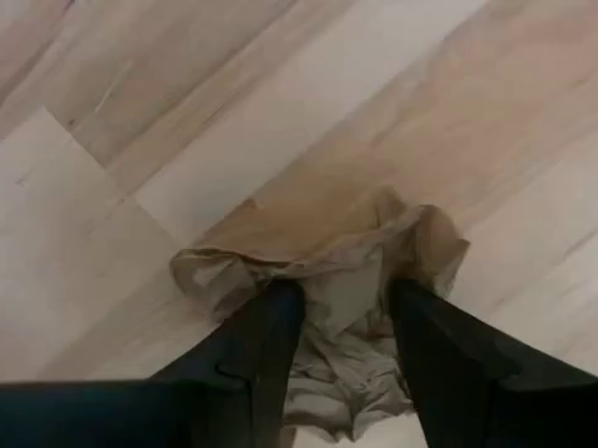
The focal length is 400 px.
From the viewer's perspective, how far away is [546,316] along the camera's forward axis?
10.9 centimetres

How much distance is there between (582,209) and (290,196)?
74mm

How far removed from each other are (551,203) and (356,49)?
0.202 feet

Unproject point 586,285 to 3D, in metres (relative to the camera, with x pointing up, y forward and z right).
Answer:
(-0.017, 0.107, 0.078)

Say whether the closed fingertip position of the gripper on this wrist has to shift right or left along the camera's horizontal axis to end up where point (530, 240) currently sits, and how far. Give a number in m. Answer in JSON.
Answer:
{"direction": "right", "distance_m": 0.047}

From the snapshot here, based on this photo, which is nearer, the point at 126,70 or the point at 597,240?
the point at 126,70

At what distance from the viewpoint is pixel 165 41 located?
8.1 centimetres

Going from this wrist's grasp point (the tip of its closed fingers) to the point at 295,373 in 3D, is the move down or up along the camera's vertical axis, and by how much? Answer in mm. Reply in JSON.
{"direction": "down", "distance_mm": 19}

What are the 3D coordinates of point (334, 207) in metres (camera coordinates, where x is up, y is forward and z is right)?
(0.004, 0.094, 0.008)

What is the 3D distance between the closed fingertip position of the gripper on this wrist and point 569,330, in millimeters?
65

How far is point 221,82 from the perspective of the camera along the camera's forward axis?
84 millimetres

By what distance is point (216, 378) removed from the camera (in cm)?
5.7

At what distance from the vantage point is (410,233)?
9.7cm

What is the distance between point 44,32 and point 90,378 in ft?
0.26

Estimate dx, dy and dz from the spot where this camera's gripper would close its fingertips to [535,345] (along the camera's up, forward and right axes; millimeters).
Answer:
(-14, 2, 54)

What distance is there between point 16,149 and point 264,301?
0.06m

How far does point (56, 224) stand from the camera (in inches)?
3.54

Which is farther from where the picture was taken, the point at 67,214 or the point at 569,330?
the point at 569,330

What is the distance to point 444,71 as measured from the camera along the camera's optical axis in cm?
8.7

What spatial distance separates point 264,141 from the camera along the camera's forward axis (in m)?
0.09

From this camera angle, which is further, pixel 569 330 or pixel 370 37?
pixel 569 330

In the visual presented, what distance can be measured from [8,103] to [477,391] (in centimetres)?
10.2

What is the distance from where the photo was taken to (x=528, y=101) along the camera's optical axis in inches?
3.59

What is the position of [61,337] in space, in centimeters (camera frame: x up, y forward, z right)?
(-2.8, 9.8, -5.7)

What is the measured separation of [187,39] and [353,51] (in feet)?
0.11
